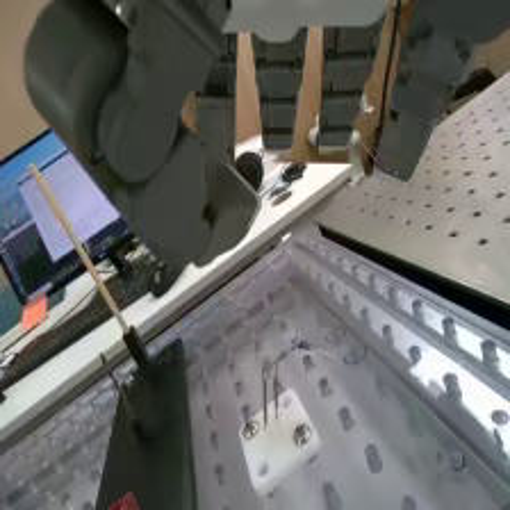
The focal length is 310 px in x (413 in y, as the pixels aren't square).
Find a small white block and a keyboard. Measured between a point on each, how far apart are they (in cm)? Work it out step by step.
Small white block: pixel (274, 454), depth ≈ 17.0 cm
Keyboard: pixel (126, 290), depth ≈ 84.1 cm
Difference across the image ≈ 36.6 cm
Depth difference = 84.1 - 17.0 = 67.1 cm
Total distance = sqrt(difference across the image^2 + depth difference^2) = sqrt(36.6^2 + 67.1^2) = 76.4 cm
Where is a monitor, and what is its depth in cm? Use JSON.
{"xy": [37, 258], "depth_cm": 94.2}
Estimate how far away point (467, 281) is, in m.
0.204
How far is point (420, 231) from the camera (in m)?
0.275
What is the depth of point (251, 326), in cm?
29.5
